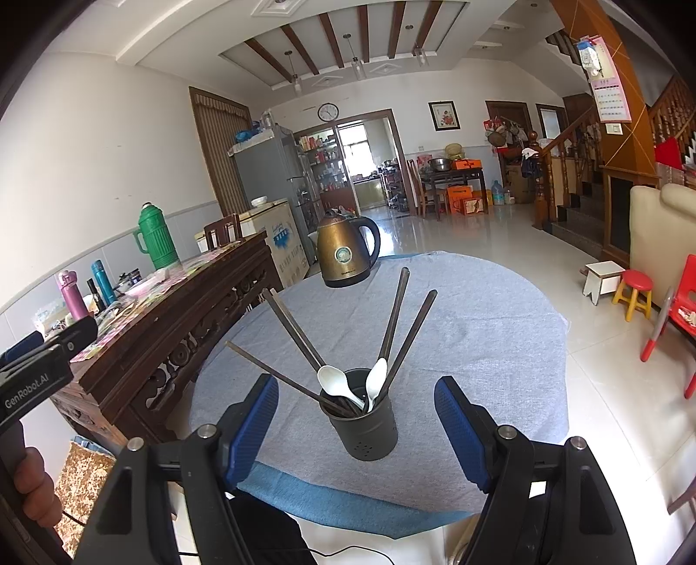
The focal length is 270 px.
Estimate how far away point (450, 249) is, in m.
2.614
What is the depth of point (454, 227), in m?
3.294
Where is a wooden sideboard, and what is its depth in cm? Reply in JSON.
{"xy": [189, 312], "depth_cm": 63.6}
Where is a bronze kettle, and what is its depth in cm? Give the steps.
Position in the image: (346, 264)
Opposite edges: (347, 285), (349, 219)
Size in pixels = √((349 − 347)² + (285 − 219)²) = 66 px
Actual size ≈ 20.8 cm
Depth = focal length × actual size / size in pixels = 270 × 20.8 / 66 = 85.1 cm
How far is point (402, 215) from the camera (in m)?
4.543
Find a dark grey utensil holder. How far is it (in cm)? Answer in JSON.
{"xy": [368, 436], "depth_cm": 28.3}
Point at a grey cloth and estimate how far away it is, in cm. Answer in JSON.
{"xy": [491, 332], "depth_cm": 46.6}
